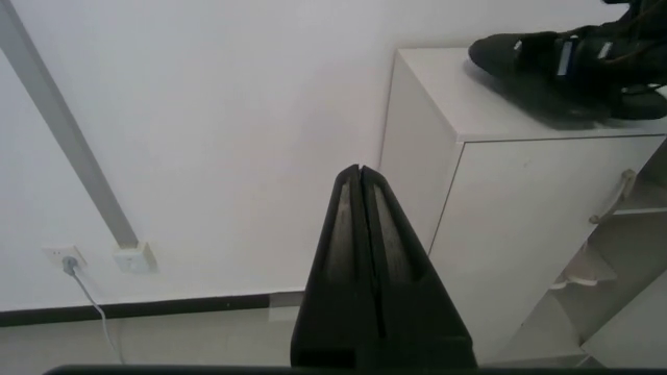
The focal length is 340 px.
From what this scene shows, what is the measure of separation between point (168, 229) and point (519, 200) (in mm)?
700

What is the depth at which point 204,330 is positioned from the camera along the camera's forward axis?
37.36 inches

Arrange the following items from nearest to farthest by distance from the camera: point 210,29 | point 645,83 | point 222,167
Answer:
point 645,83 → point 210,29 → point 222,167

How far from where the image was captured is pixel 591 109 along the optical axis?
1.133 feet

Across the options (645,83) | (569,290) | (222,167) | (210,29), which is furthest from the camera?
(569,290)

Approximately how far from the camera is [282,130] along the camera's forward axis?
62.9cm

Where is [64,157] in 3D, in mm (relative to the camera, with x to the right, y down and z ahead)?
(-496, -60, 626)

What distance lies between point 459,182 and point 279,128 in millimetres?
366

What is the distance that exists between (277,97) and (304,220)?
0.999ft

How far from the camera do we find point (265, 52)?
0.537 m

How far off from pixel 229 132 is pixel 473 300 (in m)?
0.509

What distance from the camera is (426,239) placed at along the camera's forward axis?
1.426ft

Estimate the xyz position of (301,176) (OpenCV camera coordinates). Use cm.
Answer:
(-6.2, -2.8, 70.1)

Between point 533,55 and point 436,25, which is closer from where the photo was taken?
point 533,55

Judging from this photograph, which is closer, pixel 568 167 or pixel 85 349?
pixel 568 167

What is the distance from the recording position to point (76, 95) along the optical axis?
554mm

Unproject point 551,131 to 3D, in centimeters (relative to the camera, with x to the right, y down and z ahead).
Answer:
(22.4, -5.9, 34.3)

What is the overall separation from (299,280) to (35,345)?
0.734 meters

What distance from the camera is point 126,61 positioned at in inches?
20.73

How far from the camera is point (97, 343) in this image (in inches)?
36.30

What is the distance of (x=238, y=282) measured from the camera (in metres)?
0.919

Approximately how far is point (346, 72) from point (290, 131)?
14.9 centimetres

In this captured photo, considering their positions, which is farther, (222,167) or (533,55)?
(222,167)
